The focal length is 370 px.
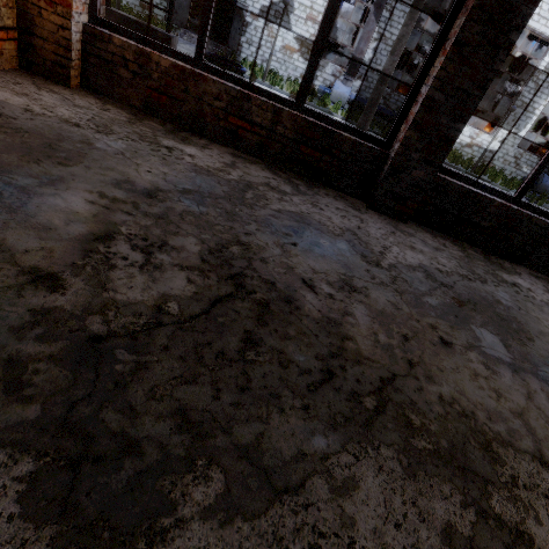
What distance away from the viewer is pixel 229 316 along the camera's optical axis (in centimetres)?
233

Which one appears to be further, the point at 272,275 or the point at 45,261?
the point at 272,275

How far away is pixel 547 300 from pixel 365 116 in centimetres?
1173

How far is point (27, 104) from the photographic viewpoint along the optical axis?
3.87 meters

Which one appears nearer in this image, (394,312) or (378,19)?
(394,312)

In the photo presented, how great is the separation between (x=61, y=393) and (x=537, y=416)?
9.86ft

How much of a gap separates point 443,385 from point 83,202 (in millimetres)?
2885

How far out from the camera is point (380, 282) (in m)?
3.39

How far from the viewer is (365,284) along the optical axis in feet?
10.7

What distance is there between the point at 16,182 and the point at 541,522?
3.87 m

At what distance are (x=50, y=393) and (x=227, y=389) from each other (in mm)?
764

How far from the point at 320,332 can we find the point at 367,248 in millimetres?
1701

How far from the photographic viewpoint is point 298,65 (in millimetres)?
21536

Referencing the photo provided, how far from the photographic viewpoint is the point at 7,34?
4.33 m

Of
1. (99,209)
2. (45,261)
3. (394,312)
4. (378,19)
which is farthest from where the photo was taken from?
(378,19)

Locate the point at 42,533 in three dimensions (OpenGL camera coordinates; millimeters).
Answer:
(-747, -839, -1203)

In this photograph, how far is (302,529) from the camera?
56.8 inches

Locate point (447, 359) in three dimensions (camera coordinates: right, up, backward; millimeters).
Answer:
(1327, -655, -2736)

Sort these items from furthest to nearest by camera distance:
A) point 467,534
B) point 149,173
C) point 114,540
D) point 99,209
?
point 149,173 → point 99,209 → point 467,534 → point 114,540

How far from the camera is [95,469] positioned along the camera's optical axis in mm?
1400

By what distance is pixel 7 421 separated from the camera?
1448 mm

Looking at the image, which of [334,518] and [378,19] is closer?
[334,518]

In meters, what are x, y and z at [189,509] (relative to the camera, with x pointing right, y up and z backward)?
(-0.32, -0.89, -1.38)
